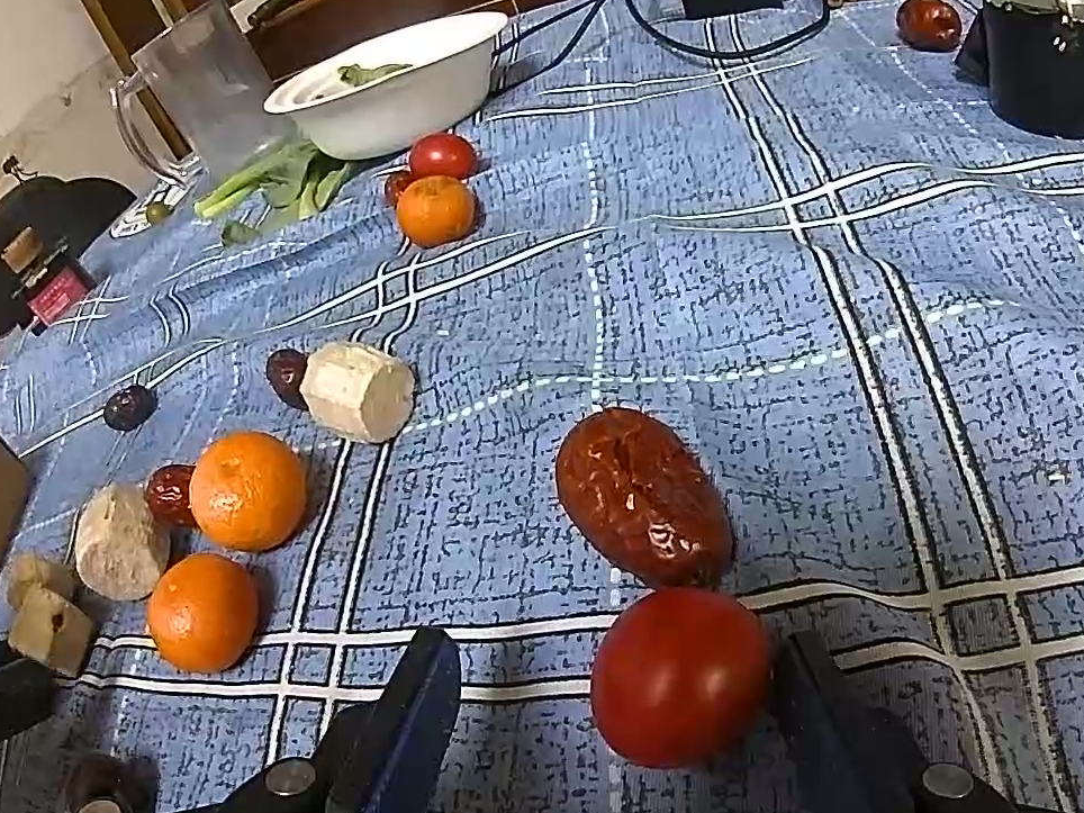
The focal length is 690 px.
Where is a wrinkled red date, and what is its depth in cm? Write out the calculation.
Location: (642, 498)
Edges: (594, 549), (698, 461)
Size in the image = √((698 − 594)² + (549 − 461)²) = 136 px
Actual size ≈ 2.8 cm
Distance = focal length × actual size / size in the image = 690 × 2.8 / 136 = 14.2 cm
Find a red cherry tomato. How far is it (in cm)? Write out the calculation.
Location: (681, 678)
Edges: (593, 660), (766, 697)
Size in the image = √((766 − 593)² + (697 − 660)²) = 177 px
Actual size ≈ 2.9 cm
Distance = focal length × actual size / size in the image = 690 × 2.9 / 177 = 11.3 cm
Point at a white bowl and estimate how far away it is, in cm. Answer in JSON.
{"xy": [389, 82], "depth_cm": 30.1}
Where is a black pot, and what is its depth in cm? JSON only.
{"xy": [1053, 54], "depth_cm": 18.3}
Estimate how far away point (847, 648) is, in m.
0.122
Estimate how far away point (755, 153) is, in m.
0.243
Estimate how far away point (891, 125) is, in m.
0.234
